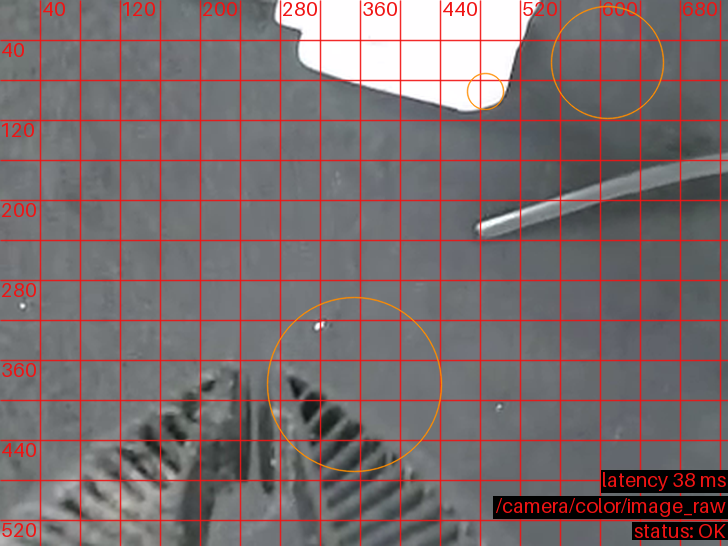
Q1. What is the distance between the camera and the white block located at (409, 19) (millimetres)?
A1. 199 mm.

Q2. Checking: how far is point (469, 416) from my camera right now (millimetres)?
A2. 218 mm.

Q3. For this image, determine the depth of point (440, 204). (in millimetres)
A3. 213 mm.

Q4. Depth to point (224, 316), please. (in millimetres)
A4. 206 mm.

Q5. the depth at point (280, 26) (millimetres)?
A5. 202 mm.

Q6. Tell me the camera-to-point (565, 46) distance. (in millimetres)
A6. 214 mm.

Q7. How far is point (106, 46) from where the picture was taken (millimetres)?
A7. 196 mm.

